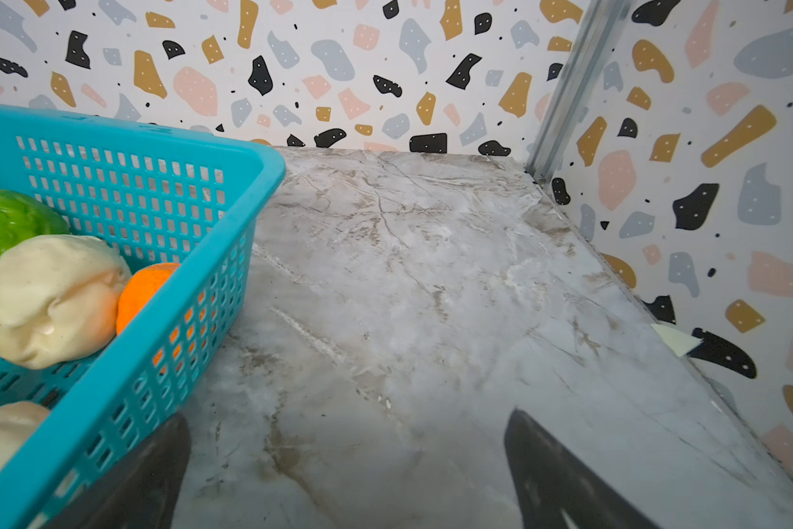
Question: Are the jaws located right of the cream-white lumpy toy fruit near (x=57, y=280) in this frame? Return JSON.
Answer: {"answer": true}

Question: For the teal basket near (x=166, y=191) to reach the location of the cream-white lumpy toy fruit near (x=57, y=280), what distances along the camera's left/right, up/down and forward/back are needed? I need it in cm. Positive means right and down and forward. Return JSON.
Answer: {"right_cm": -2.1, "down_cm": 5.3, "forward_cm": -6.2}

